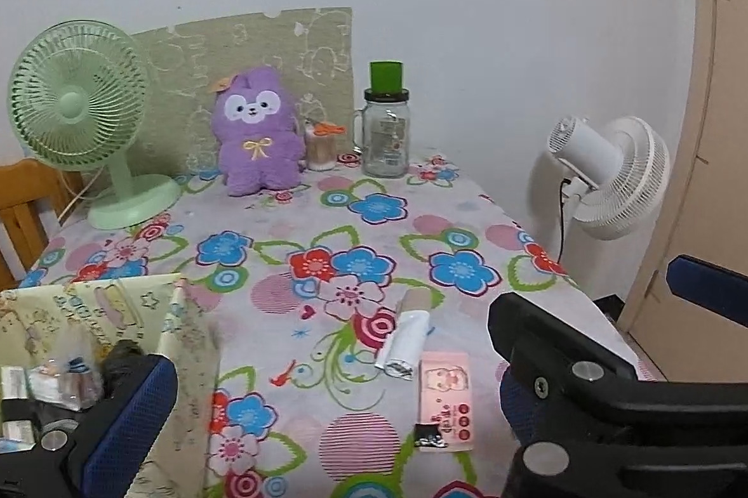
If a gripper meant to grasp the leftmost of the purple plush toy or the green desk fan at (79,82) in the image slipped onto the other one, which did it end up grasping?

The purple plush toy

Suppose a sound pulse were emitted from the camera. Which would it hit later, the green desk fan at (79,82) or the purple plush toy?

The purple plush toy

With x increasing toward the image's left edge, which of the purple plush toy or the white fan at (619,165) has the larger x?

The purple plush toy

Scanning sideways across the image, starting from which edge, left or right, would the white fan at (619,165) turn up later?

Left

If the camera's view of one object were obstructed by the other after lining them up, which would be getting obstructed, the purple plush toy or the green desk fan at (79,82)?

The purple plush toy

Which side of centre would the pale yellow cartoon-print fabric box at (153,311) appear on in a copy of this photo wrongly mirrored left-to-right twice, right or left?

Left

